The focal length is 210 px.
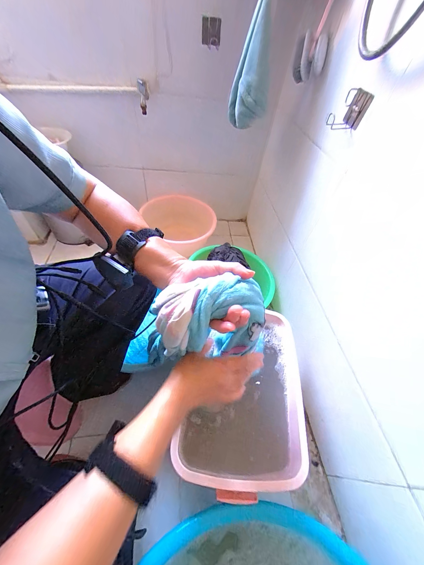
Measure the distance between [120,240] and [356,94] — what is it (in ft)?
2.091

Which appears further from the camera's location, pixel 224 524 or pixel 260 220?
pixel 260 220

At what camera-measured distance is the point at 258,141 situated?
0.791 m

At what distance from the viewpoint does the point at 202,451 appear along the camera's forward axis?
19.38 inches

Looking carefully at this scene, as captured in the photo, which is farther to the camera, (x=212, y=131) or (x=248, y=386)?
(x=212, y=131)

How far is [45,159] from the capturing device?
9.74 inches

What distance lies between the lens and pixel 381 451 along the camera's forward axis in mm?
458

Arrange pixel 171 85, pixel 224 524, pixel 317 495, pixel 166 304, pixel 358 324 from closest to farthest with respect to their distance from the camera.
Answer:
pixel 166 304 < pixel 224 524 < pixel 317 495 < pixel 171 85 < pixel 358 324

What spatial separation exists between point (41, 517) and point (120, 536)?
72 mm

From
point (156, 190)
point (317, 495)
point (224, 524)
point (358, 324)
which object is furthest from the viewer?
point (358, 324)

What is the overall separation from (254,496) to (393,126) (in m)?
0.926

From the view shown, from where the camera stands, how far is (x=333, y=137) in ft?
2.072

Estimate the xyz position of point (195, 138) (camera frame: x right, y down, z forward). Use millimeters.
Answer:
(-74, -638, 929)

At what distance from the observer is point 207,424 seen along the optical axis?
1.724ft

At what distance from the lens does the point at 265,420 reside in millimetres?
539

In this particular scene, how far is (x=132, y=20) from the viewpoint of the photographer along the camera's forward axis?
637 millimetres

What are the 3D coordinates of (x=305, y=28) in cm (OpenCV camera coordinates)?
(28.2, -76.5, 62.1)

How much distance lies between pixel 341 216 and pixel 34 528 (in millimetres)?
1230

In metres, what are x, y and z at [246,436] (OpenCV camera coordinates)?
(0.083, 0.368, 0.520)

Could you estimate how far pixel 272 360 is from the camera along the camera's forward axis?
633 millimetres

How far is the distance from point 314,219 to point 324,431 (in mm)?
894

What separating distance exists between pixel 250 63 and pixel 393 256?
3.264 feet

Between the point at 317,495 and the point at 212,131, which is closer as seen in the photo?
the point at 317,495
